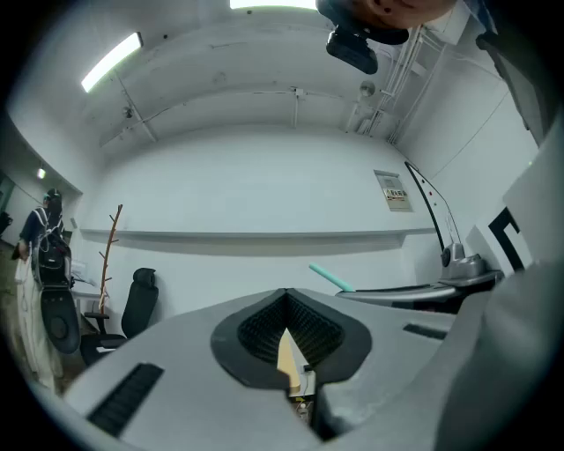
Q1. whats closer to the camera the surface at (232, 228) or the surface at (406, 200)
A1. The surface at (232, 228)

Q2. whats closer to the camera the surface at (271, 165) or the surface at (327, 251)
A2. The surface at (327, 251)

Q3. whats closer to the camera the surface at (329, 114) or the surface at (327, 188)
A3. The surface at (327, 188)

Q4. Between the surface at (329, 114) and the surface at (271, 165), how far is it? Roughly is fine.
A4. 1.28 m

